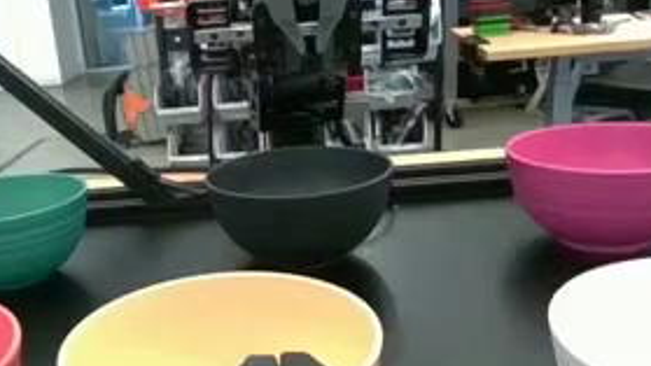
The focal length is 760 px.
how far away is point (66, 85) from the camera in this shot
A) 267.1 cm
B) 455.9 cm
B) 455.9 cm

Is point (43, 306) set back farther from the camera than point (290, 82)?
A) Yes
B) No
B) No

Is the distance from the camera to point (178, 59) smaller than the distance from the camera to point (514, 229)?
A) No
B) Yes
A) No

